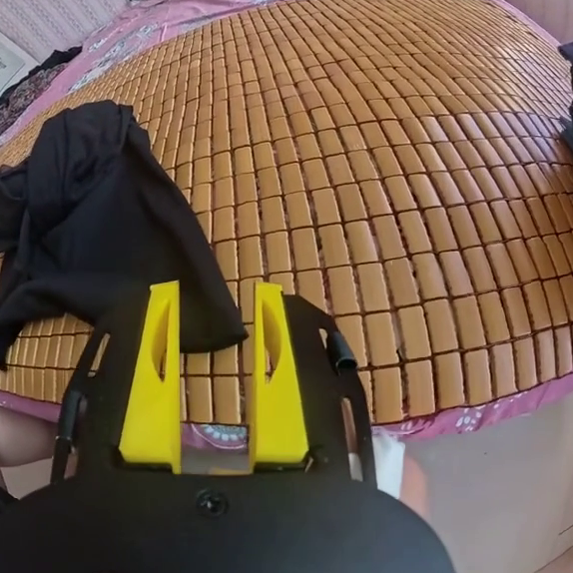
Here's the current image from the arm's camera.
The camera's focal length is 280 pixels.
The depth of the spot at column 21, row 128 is 538mm.
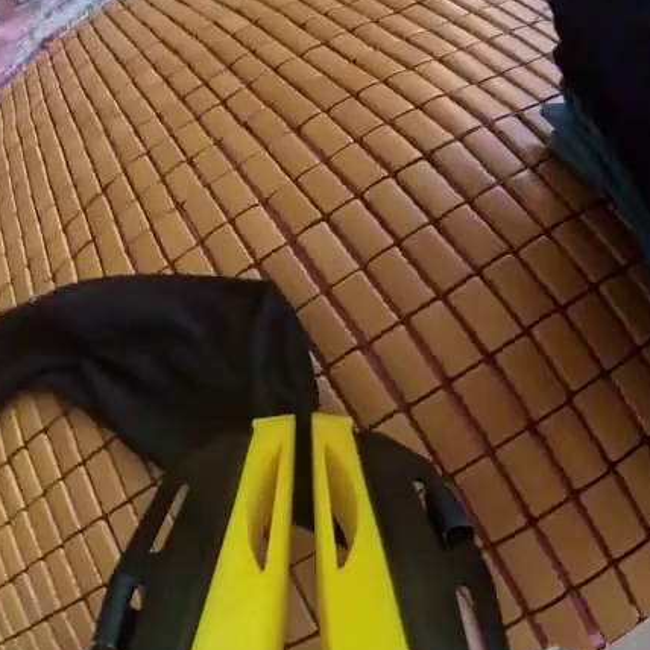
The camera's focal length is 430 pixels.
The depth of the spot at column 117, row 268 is 276mm.
